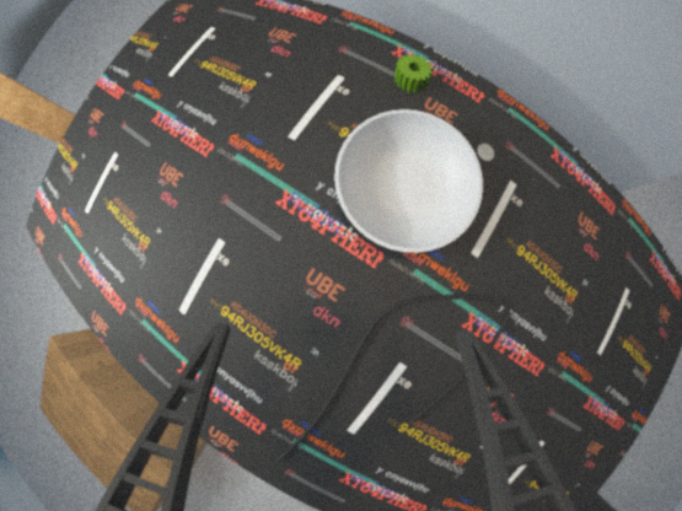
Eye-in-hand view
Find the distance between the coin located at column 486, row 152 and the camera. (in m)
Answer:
Looking through the camera, the coin located at column 486, row 152 is about 0.269 m away.
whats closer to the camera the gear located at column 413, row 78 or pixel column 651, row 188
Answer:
Of the gear located at column 413, row 78 and pixel column 651, row 188, the one in front from the camera's view is the gear located at column 413, row 78.
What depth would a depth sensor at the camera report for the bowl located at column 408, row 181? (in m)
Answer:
Seen from the camera, the bowl located at column 408, row 181 lies at a depth of 0.271 m.
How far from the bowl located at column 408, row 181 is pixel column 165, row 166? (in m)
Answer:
Between pixel column 165, row 166 and the bowl located at column 408, row 181, the distance is 0.270 m.
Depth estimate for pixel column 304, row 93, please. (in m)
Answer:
Pixel column 304, row 93 has a depth from the camera of 0.287 m.
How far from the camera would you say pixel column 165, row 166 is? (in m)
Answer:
Pixel column 165, row 166 appears at a camera distance of 0.296 m.
